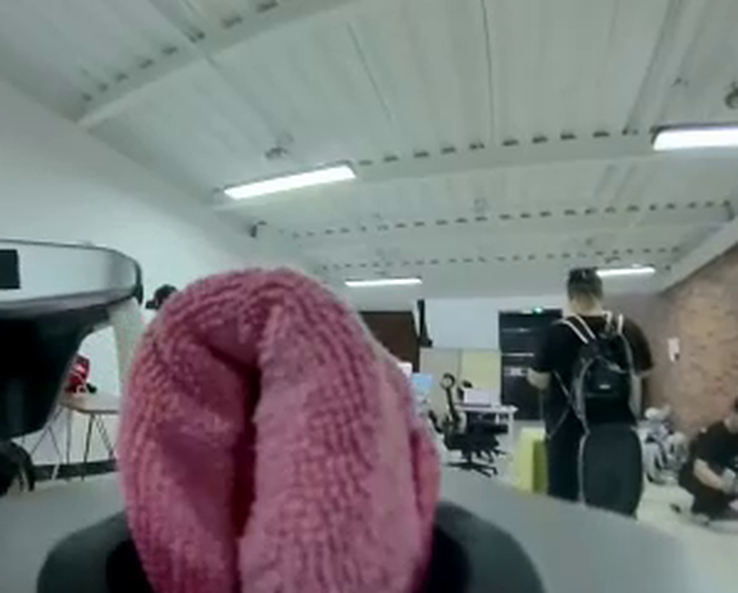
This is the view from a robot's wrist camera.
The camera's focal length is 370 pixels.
Input: Depth estimate for the spot at pixel [127, 48], please. A rough figure will do.
Output: 6 feet from the camera.
Input: Looking at this photo, would you say the spot at pixel [124, 233] is nearer to the camera than the spot at pixel [267, 253]? (Y/N)
Output: Y
Input: Is the spot at pixel [208, 6] more in the foreground than the spot at pixel [181, 122]? (Y/N)
Output: Y
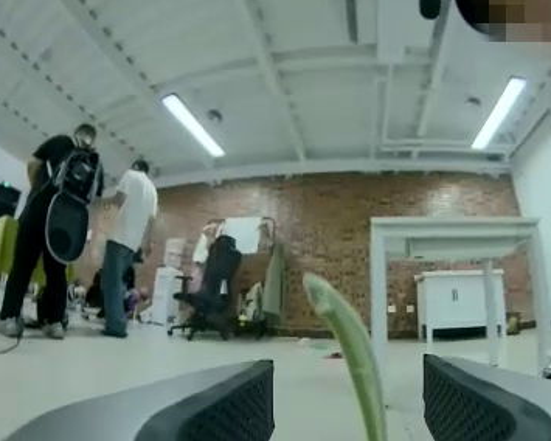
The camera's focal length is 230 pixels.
Input: Depth estimate for the spot at pixel [540, 182], please. A rough figure will do.
Output: 6 feet from the camera.
Input: Looking at this photo, would you say the white table at [450, 229] is nearer to the camera than the spot at pixel [342, 111]? (Y/N)
Output: Y
Input: Is the spot at pixel [353, 129] more in the foreground than the spot at pixel [224, 340]? (Y/N)
Output: N
